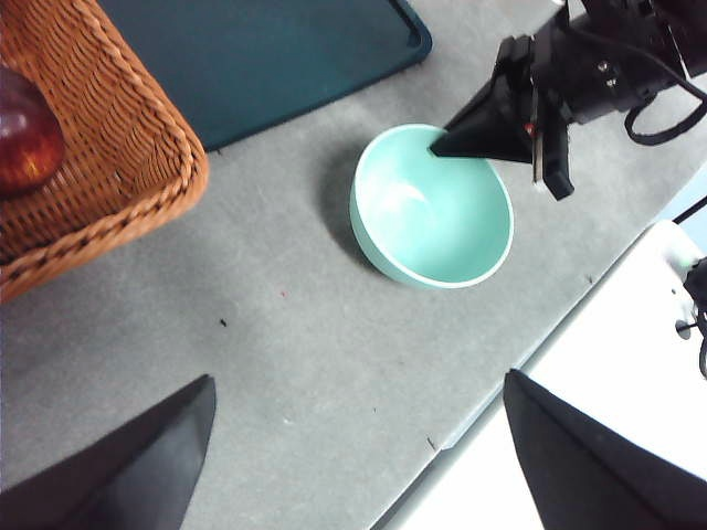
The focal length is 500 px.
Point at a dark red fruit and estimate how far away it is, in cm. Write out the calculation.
Location: (22, 137)
Edge pixels: (32, 83), (32, 190)
Span in pixels = 190 - 83 = 107 px
True span: about 5.5 cm
Distance = focal length * true span / span in pixels = 500 * 5.5 / 107 = 25.7 cm
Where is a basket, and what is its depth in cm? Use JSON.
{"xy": [134, 166], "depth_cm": 29.8}
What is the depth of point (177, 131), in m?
0.275
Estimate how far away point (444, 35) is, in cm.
48.6
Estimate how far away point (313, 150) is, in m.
0.382
